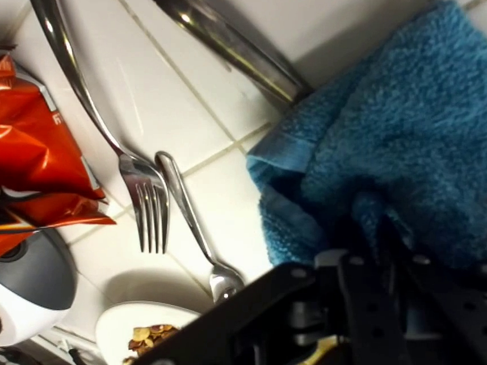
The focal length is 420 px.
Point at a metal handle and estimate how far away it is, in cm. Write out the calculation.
Pixel: (229, 46)
Endpoints: (215, 52), (234, 28)
Span in pixels = √((234 - 215)² + (52 - 28)²) = 31 px
Real span ≈ 1.3 cm
Distance = focal length × real span / span in pixels = 420 × 1.3 / 31 = 17.6 cm
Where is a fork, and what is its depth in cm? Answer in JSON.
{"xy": [141, 176], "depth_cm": 24.6}
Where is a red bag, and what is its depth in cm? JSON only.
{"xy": [11, 149], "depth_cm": 23.2}
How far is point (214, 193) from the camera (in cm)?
24.3
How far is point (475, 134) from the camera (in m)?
0.151
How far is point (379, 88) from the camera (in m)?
0.150
